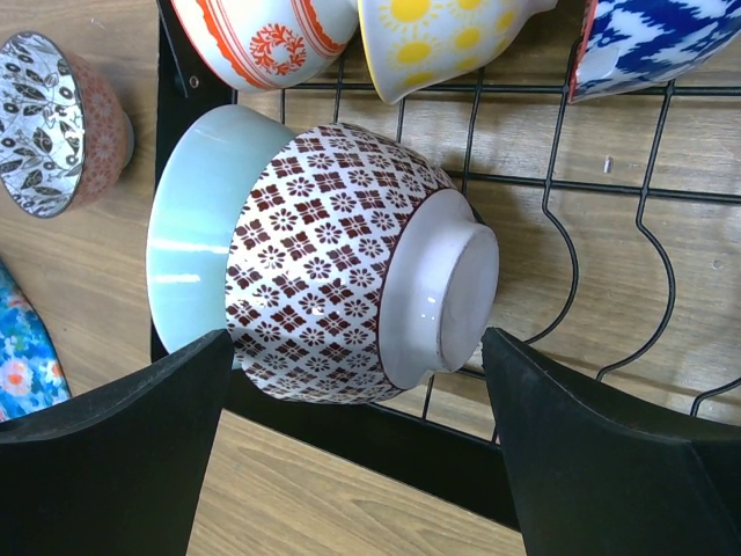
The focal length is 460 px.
required jaw opening for the brown-patterned bowl near 364,265 (centimetres):
9
